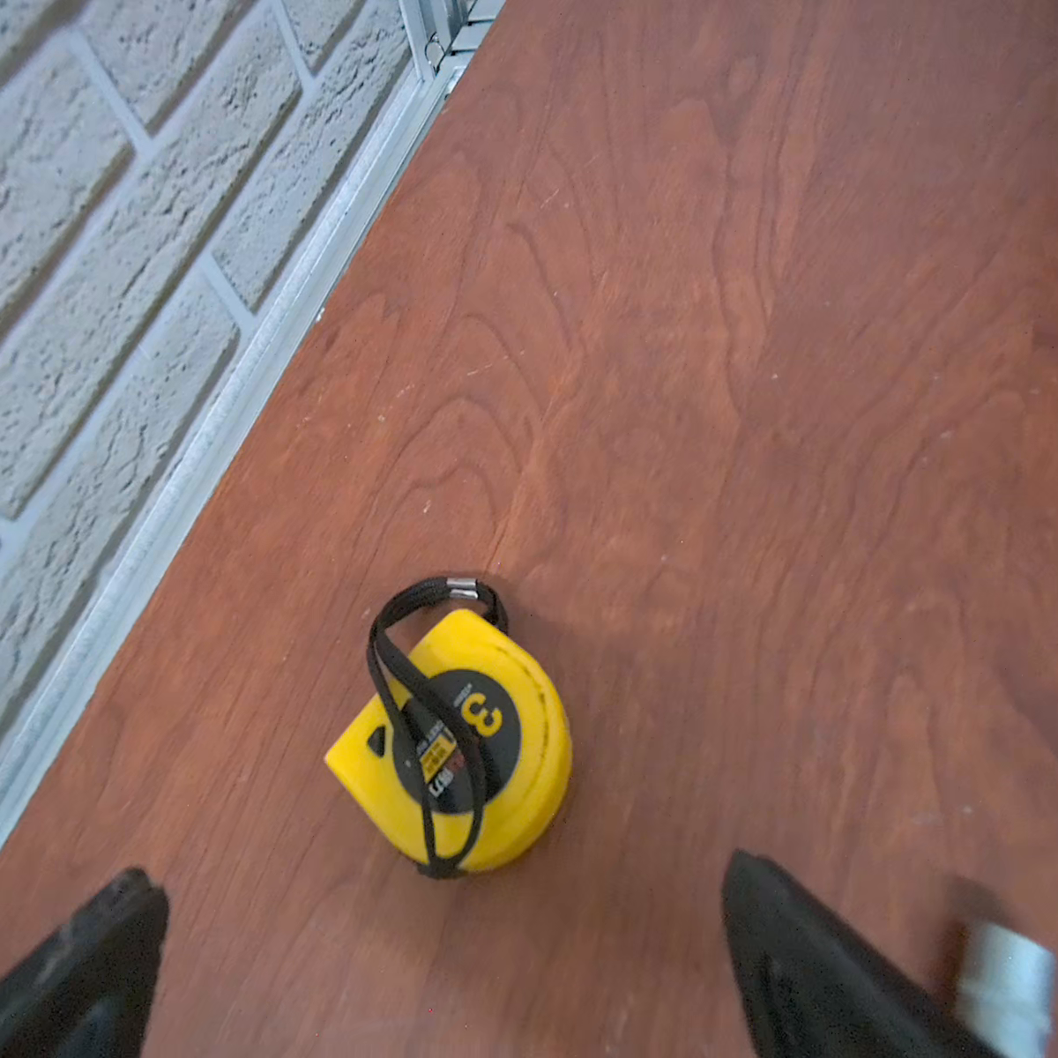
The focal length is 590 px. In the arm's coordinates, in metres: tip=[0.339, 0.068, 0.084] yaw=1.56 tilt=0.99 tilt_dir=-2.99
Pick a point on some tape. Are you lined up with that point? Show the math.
Tape: pixel (455, 743)
Going straight down, the gripper lands at: (518, 881)
Offset right in the picture ≈ -0.010 m
Offset up in the picture ≈ 0.028 m
Picture right, in the arm's axes = (cos(yaw), sin(yaw)) = (cos(1.56), sin(1.56)) = (0.011, 1.000)
Picture up, in the arm's axes = (-sin(yaw), cos(yaw)) = (-1.000, 0.011)
Move = offset right × picture right + offset up × picture up = -0.010 × (0.011, 1.000) + 0.028 × (-1.000, 0.011) = (-0.028, -0.010) m
Target = tip + move = (0.339, 0.068) + (-0.028, -0.010) = (0.311, 0.058) m
Length of the move = √((-0.028)² + (-0.010)²) = 0.030 m
Lined up (within 0.02 m)? 0.030 ≥ 0.02, so no
